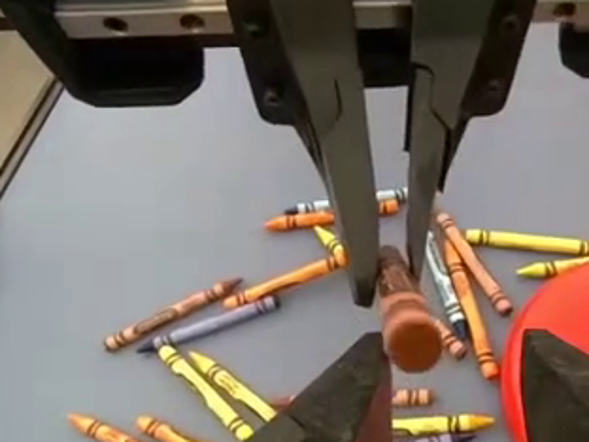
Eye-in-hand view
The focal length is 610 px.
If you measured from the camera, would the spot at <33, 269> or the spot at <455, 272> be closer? The spot at <455, 272>.
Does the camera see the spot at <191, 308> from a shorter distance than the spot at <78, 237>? Yes.
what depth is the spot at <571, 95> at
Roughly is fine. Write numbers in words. Four hundred nineteen millimetres.
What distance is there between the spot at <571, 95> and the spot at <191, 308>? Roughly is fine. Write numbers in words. Two hundred ninety-seven millimetres.
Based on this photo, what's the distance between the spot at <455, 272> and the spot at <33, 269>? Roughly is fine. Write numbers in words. Two hundred eighty-nine millimetres.
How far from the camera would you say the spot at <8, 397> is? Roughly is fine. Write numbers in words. Three hundred ninety-eight millimetres.
